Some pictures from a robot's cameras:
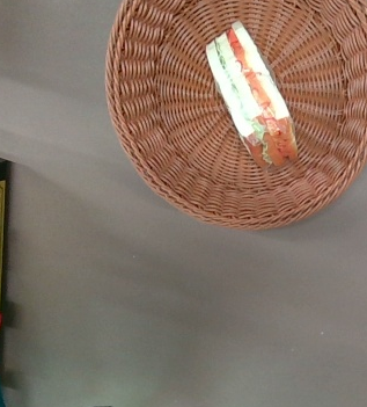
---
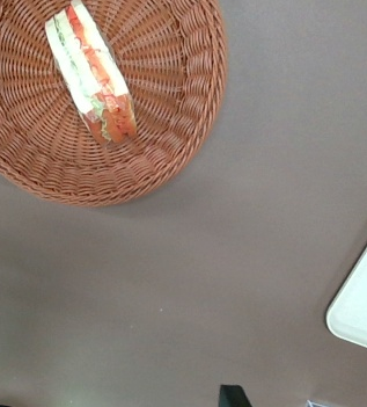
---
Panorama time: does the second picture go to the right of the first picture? yes
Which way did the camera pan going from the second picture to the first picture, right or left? left
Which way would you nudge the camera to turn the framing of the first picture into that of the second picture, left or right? right
